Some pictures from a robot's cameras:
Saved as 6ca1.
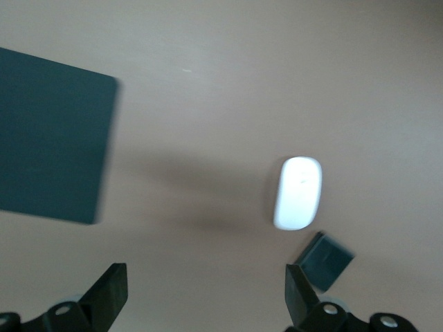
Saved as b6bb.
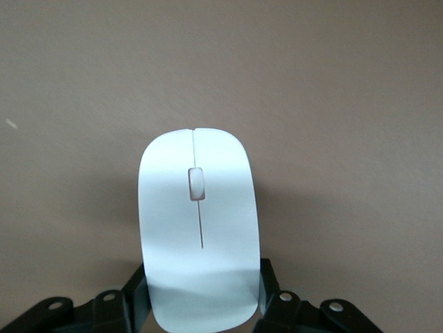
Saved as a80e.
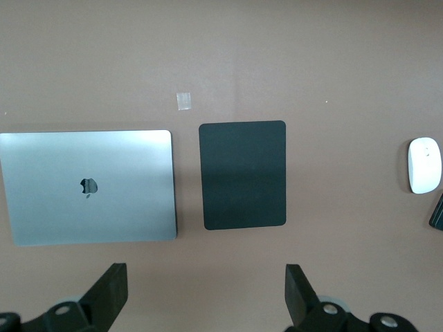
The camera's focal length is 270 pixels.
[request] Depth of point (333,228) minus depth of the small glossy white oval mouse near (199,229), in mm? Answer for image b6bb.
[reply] 63 mm
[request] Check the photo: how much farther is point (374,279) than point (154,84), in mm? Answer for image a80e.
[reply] 97 mm
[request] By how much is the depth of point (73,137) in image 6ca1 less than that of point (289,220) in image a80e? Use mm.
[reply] 185 mm
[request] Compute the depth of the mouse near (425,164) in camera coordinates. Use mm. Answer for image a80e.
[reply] 523 mm
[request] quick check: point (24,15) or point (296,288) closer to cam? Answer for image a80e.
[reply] point (296,288)
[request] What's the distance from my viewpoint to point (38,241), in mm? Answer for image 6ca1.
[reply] 375 mm
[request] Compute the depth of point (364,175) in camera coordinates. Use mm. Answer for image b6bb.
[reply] 195 mm
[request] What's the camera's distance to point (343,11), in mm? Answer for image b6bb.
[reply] 187 mm
